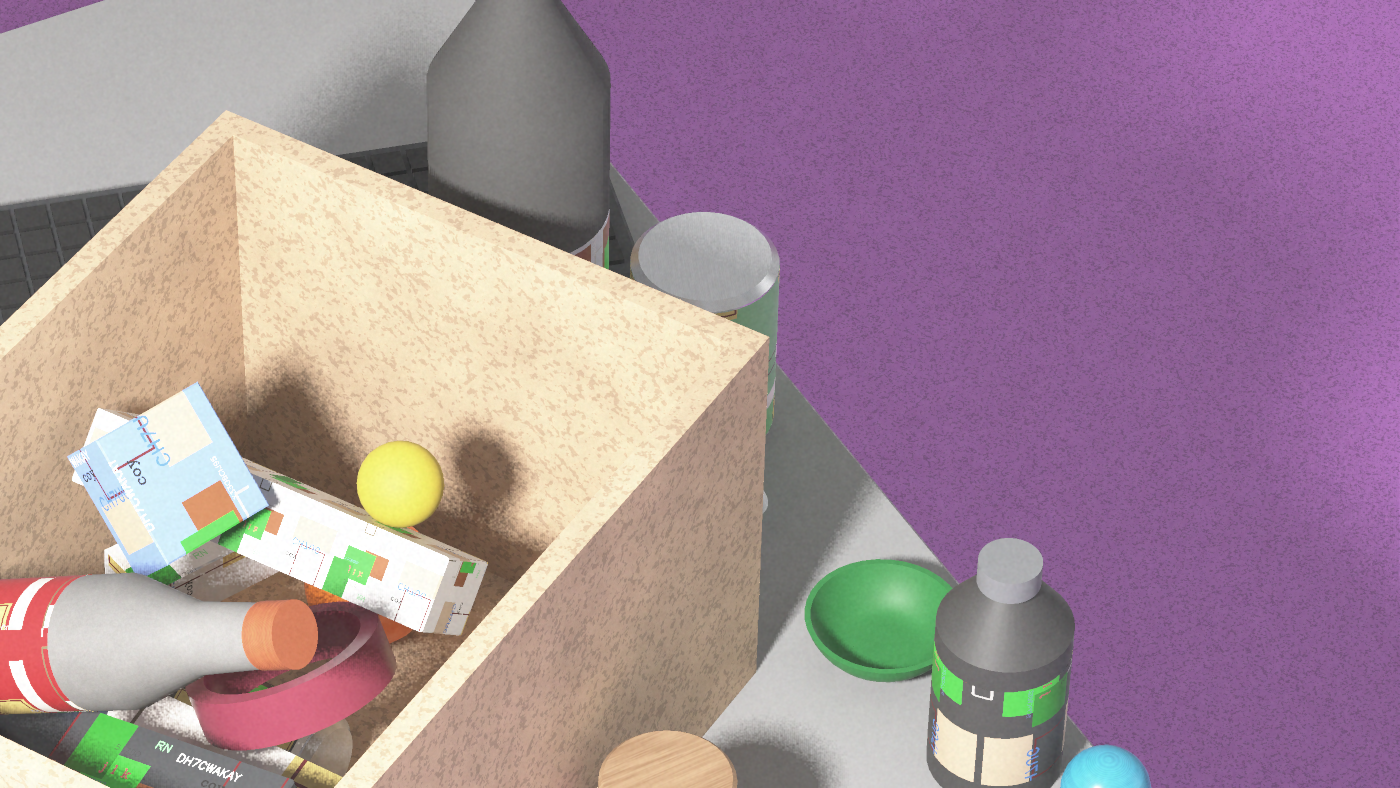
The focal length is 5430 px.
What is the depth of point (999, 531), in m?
3.602
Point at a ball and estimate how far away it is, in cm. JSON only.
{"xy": [400, 484], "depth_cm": 246.0}
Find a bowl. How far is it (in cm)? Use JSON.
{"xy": [876, 618], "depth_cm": 265.0}
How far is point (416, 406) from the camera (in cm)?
262.2
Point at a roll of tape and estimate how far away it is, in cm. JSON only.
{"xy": [304, 696], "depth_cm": 241.7}
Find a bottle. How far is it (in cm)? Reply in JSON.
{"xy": [133, 641], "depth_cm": 233.8}
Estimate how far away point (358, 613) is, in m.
2.470
